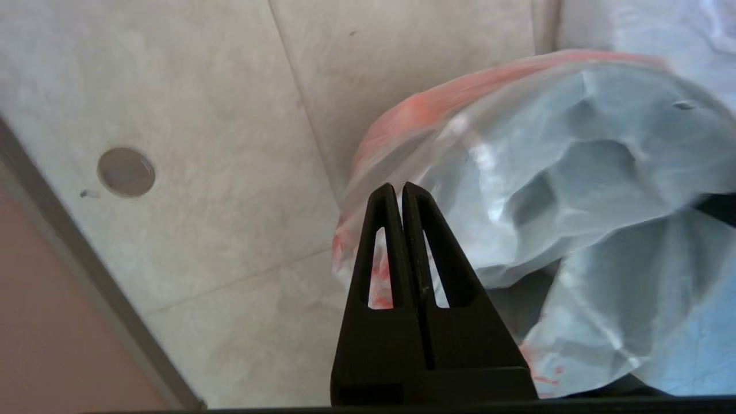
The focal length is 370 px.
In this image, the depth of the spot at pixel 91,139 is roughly 16.9 inches.
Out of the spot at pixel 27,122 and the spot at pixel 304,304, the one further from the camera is the spot at pixel 304,304.
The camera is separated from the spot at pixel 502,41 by 18.4 inches.
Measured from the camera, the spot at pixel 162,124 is 17.3 inches away.
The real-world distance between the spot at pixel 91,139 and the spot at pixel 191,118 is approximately 4.5 inches.
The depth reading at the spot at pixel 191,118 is 17.4 inches.
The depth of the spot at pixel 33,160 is 16.6 inches.
